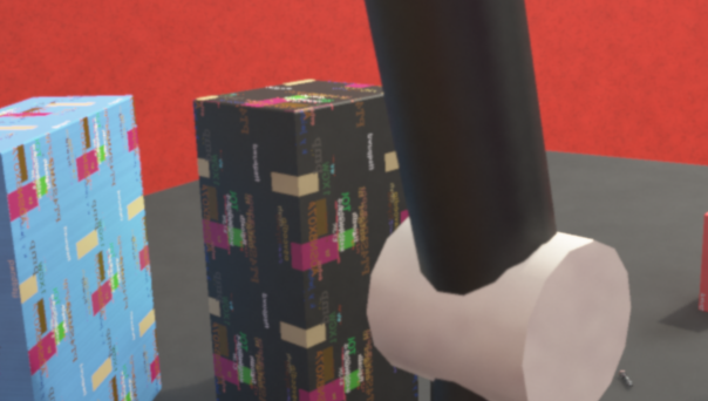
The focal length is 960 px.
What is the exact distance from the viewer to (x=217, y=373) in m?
0.48

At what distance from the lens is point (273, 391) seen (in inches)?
17.76

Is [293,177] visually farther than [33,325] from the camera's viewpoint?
No

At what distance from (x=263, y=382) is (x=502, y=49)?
0.23m

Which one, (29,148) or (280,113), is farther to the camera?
(29,148)

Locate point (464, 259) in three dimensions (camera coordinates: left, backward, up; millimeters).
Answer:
(-36, -311, -19)

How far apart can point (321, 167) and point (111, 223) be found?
180 millimetres

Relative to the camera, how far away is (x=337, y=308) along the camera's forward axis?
0.44m

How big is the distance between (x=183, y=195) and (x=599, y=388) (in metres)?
0.86

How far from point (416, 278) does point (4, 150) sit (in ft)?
0.67

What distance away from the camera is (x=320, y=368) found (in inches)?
17.16

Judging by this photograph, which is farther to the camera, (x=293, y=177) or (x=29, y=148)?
(x=29, y=148)

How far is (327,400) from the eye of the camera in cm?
44.3

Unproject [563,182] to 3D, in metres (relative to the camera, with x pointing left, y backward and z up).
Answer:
(-0.247, -1.135, 0.021)

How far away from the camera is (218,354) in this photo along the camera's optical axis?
0.48 meters

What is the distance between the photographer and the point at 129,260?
1.876 ft

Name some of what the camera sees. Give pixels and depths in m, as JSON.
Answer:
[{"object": "box", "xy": [21, 290], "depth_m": 0.437}]

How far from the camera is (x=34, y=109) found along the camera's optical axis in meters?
0.54
